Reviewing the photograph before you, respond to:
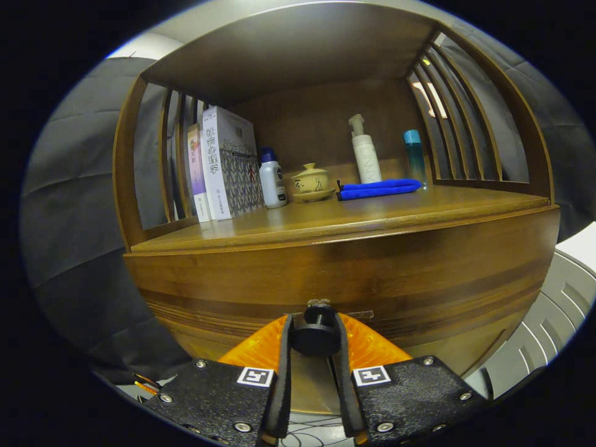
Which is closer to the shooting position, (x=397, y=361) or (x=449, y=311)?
(x=397, y=361)

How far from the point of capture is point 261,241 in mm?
161

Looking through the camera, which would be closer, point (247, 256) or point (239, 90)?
point (247, 256)

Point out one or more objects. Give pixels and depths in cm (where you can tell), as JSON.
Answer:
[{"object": "folded blue cloth", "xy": [379, 189], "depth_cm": 32.2}, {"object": "white bottle", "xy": [272, 180]}, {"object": "desk stand books", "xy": [222, 164]}, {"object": "lidded tea cup", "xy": [310, 181], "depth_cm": 40.6}, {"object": "pump bottle", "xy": [365, 152]}, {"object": "drawer", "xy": [344, 285], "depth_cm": 15.0}]

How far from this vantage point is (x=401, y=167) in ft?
1.712

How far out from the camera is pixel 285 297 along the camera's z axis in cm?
16.4

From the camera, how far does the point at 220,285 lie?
0.179 m

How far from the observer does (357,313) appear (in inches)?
6.00

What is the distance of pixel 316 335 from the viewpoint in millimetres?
121

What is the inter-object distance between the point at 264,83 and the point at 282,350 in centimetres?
60.6

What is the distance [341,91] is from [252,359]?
27.67 inches

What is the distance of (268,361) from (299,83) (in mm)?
645

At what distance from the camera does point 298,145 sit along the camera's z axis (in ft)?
1.835

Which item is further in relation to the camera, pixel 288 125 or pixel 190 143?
pixel 288 125

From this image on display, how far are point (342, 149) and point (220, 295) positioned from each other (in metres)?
0.528

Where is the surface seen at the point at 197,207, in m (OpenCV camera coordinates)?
(-0.203, -0.038, 0.377)

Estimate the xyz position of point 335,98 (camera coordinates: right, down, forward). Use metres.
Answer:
(0.105, -0.441, 0.503)

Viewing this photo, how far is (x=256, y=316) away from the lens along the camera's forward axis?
177 millimetres
